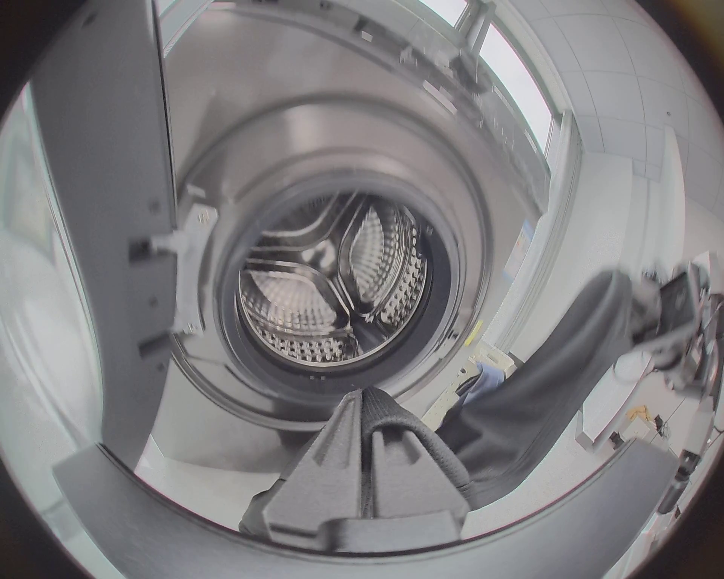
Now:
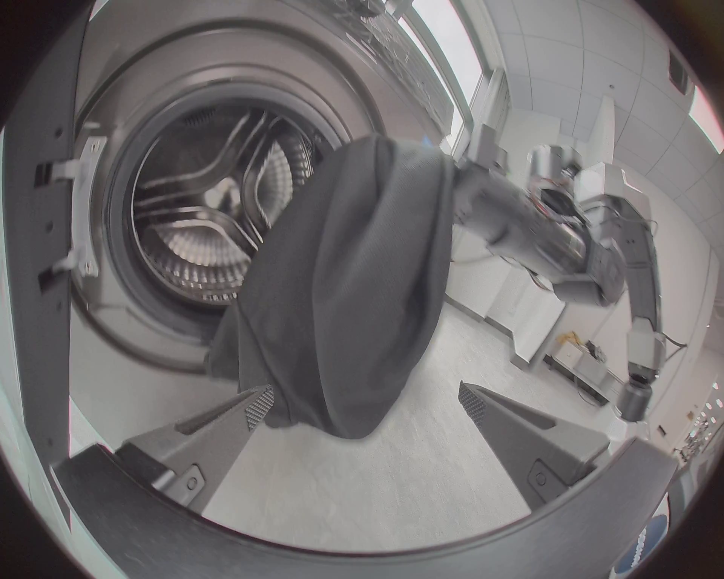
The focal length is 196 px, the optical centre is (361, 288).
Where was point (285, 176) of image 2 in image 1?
[374, 237]
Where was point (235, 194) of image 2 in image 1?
[330, 254]
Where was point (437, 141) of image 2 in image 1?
[535, 222]
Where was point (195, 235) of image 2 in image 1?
[288, 286]
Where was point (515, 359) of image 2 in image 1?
[580, 437]
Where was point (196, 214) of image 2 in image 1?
[292, 269]
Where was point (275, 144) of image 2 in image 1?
[371, 210]
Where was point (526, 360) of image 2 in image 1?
[592, 438]
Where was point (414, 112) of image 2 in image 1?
[517, 196]
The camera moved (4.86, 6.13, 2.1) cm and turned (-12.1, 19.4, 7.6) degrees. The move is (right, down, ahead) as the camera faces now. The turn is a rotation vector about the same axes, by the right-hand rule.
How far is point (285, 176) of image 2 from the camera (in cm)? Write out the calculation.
Match in image 1: (374, 237)
Lens distortion: too large to triangulate
Depth by eye ≈ 44.8 cm
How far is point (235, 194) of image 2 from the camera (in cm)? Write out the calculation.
Match in image 1: (330, 254)
Lens distortion: too large to triangulate
Depth by eye ≈ 37.6 cm
